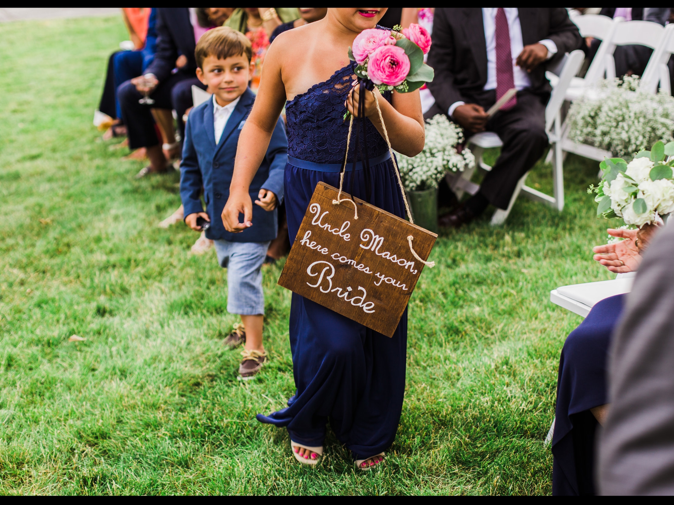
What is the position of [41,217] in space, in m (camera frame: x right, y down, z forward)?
(-2.80, -0.34, 5.27)

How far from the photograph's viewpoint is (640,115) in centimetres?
469

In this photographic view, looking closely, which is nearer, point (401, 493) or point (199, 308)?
point (401, 493)

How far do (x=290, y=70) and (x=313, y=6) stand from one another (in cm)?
210

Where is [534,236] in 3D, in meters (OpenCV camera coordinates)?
(1.55, -0.12, 4.26)

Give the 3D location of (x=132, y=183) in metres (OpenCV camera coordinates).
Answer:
(-2.23, -0.75, 6.04)

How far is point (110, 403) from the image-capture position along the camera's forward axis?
2.75 metres

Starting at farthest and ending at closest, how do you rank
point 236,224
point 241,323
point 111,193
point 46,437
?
point 111,193 > point 241,323 > point 46,437 > point 236,224

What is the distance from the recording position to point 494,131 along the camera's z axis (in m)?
4.56

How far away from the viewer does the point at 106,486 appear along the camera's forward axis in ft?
7.46

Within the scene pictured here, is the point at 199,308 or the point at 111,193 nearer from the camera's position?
the point at 199,308

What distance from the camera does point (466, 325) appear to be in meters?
3.17

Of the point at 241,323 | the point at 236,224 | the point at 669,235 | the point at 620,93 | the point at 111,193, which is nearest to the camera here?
the point at 669,235

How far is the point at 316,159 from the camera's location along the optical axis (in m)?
1.95

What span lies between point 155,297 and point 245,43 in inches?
70.0

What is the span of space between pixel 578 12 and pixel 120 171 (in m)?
6.90

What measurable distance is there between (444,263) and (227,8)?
309 cm

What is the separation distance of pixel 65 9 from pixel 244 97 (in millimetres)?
17772

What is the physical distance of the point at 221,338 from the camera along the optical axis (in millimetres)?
3317

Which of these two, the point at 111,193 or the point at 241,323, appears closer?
the point at 241,323

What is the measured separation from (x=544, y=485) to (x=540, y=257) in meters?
2.11

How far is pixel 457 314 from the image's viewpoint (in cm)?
329

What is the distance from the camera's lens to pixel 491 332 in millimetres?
3108
